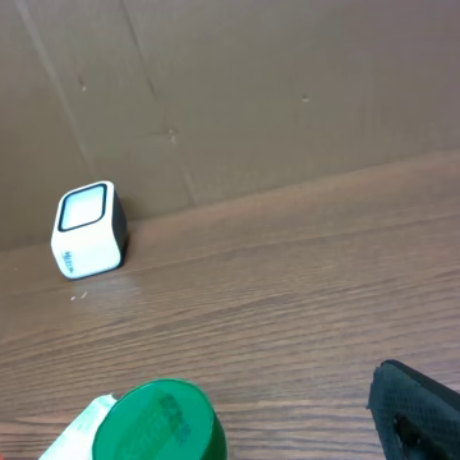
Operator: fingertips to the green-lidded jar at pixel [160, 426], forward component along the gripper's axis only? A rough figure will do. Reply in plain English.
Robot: 8cm forward.
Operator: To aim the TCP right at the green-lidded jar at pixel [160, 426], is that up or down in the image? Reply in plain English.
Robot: Down from the camera's view.
